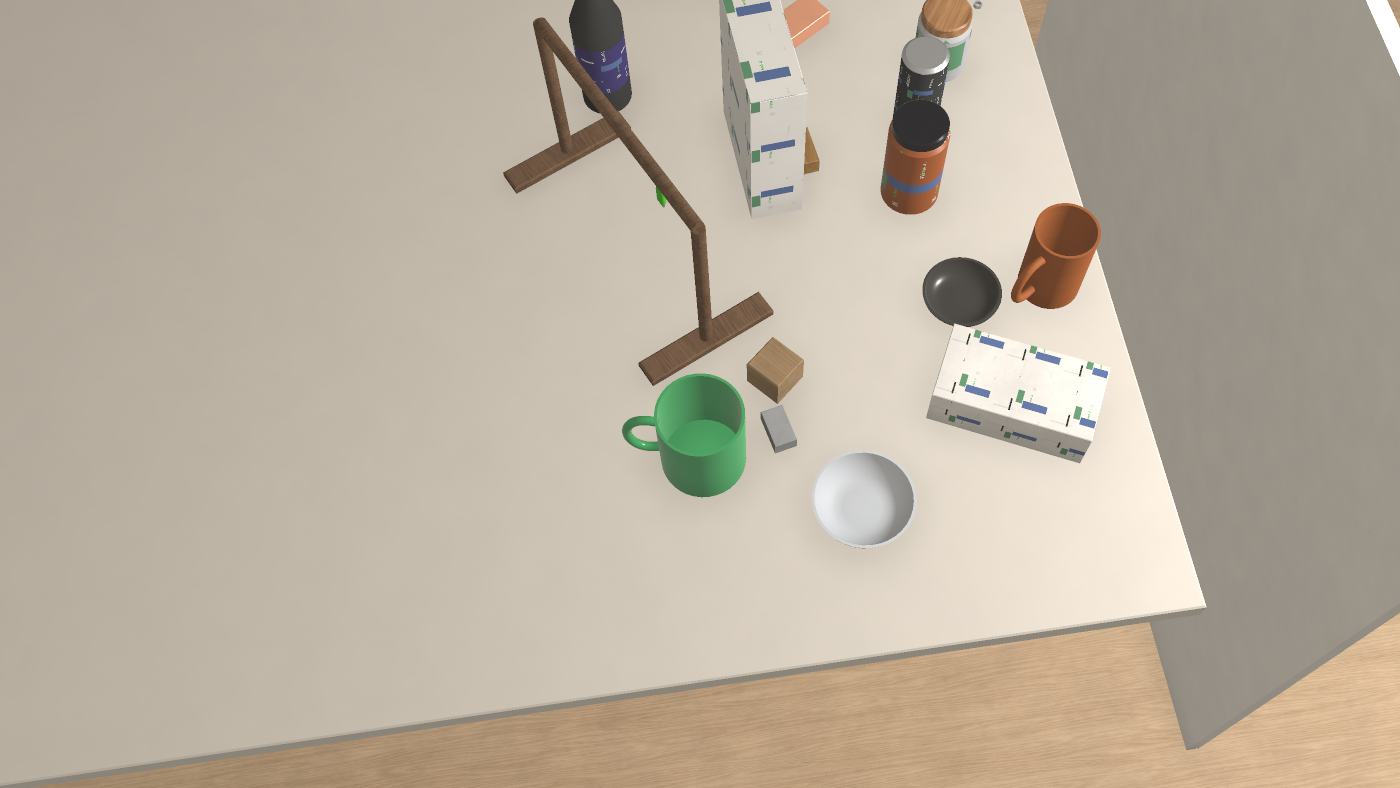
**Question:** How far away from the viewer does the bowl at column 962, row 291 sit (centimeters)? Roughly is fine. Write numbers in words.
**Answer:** One hundred fifty-four centimetres

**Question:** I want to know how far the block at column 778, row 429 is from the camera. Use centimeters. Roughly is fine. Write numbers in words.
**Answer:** One hundred forty-six centimetres

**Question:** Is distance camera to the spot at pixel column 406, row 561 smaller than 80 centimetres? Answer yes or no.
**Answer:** No

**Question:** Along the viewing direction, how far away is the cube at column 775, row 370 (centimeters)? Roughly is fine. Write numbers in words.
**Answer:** One hundred forty-seven centimetres

